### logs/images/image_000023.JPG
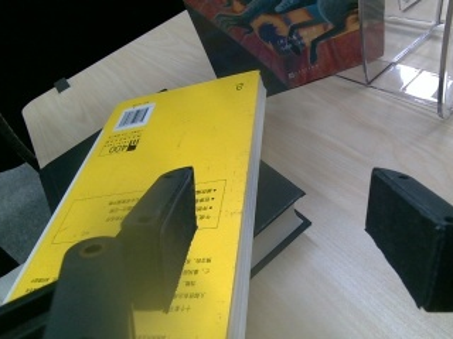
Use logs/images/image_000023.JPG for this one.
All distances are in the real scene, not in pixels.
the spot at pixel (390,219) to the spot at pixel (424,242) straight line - 1.6 cm
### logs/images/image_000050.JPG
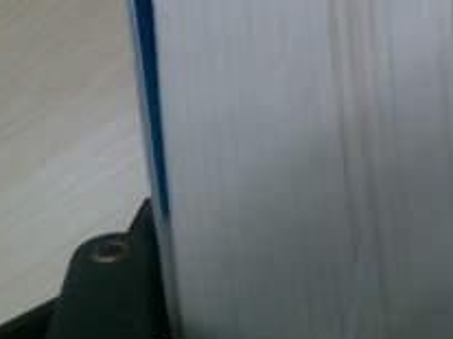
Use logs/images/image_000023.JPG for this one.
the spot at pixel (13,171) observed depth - 179.3 cm
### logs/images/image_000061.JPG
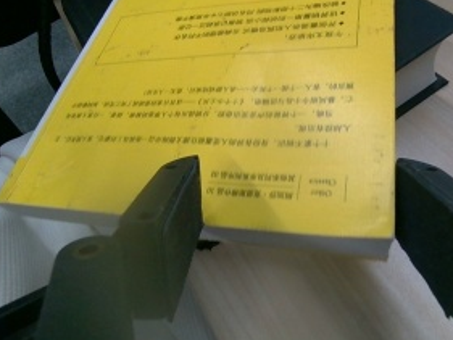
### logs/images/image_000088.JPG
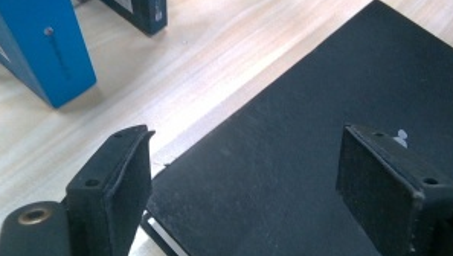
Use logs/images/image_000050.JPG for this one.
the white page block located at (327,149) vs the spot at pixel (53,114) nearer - the white page block located at (327,149)
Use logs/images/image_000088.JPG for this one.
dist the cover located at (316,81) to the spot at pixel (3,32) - 14.7 cm
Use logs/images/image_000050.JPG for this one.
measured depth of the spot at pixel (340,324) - 6.9 cm
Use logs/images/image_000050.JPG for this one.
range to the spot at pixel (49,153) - 30.1 cm
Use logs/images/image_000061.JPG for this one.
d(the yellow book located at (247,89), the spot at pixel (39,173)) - 8.2 cm
